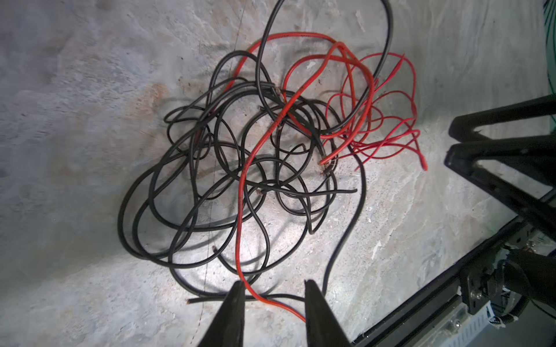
Estimate the distance from the camera to pixel (x=239, y=18). 0.162 metres.
Of pixel (x=139, y=36) and pixel (x=321, y=115), which lies nearer to the camera? Pixel (x=139, y=36).
Estimate depth: pixel (x=163, y=156). 0.146 metres.
At what distance from the camera does pixel (x=153, y=300) appear? 0.148 metres.
Pixel (x=218, y=153) is how far from the camera? 0.154 metres.
How much distance separates the camera from pixel (x=249, y=186)? 0.169 metres.
